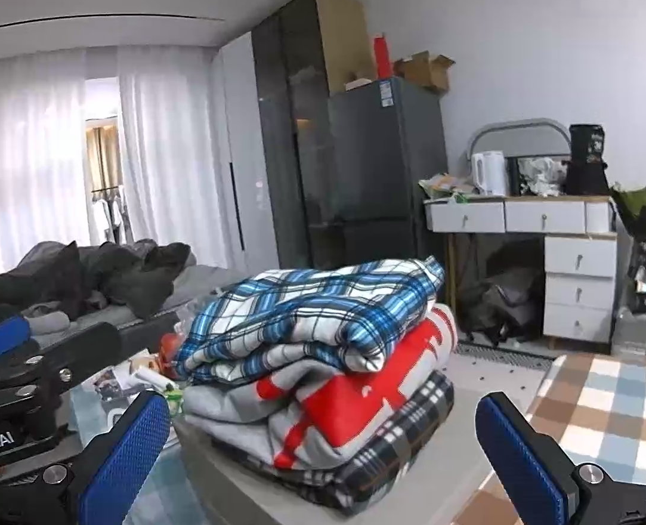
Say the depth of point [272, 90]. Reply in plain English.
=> Estimated at 7.7 feet.
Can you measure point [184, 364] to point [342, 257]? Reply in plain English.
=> I'd say 6.1 feet.
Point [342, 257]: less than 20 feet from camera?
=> yes
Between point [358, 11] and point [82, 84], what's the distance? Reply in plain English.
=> That's roughly 7.1 feet.
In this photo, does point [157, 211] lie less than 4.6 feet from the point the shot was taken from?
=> no
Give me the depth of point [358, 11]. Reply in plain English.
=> I'd estimate 6.9 feet.
